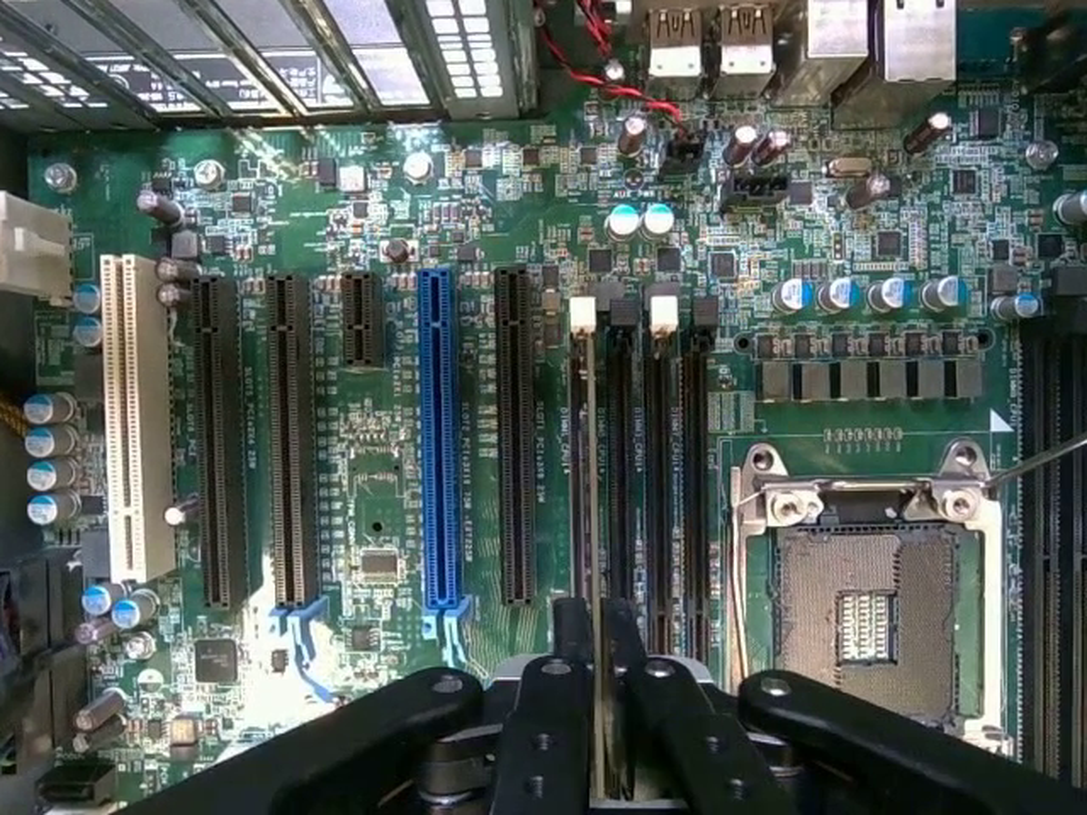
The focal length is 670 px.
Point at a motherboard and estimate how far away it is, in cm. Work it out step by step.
Pixel: (413, 382)
Endpoints: (79, 460), (1020, 411)
Size in the image = √((1020 - 79)² + (460 - 411)²) = 942 px
Actual size ≈ 26.3 cm
Distance from the camera = focal length × actual size / size in the image = 670 × 26.3 / 942 = 18.7 cm
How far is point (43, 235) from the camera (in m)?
0.175
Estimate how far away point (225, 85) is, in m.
0.175
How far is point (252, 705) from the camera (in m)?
0.189
